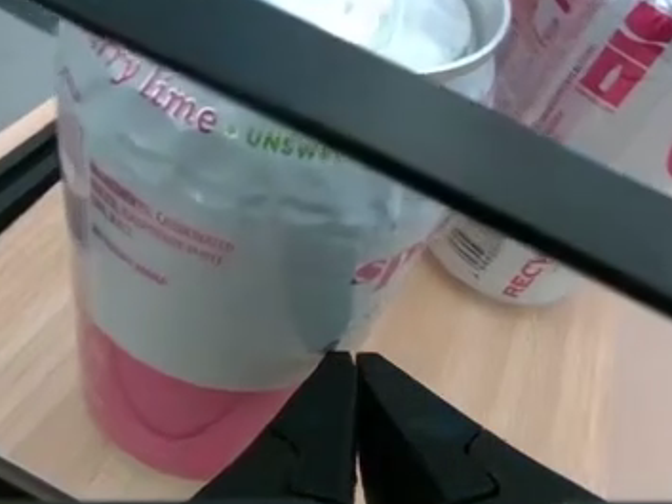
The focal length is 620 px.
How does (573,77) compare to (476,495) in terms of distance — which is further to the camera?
(573,77)

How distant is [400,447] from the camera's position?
74 mm

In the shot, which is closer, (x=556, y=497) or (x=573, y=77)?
(x=556, y=497)

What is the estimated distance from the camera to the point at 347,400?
85 millimetres

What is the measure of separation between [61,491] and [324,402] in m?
0.127

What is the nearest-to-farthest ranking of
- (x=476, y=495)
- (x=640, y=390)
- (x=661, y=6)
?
1. (x=476, y=495)
2. (x=661, y=6)
3. (x=640, y=390)

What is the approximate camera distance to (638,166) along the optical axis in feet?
0.542

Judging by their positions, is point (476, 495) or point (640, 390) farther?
point (640, 390)

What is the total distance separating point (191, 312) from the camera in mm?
109

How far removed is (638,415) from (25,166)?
0.302 m

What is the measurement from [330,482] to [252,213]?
41 millimetres

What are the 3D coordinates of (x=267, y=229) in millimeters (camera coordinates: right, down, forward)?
(-10, -3, 91)

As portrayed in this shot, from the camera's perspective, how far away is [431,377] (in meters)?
0.237

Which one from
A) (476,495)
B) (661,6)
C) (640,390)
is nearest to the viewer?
(476,495)

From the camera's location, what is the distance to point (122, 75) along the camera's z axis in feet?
0.278

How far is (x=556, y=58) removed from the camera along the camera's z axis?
161 mm

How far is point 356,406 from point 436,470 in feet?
0.073

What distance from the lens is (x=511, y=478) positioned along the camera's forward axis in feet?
0.209

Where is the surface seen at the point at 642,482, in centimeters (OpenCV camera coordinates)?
(13.1, 9.9, 26.9)

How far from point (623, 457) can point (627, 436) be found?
0.039 ft

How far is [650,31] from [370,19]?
80 millimetres

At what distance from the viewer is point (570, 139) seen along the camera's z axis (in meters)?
0.167

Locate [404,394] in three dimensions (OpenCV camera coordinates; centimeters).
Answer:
(0.9, 2.0, 8.7)
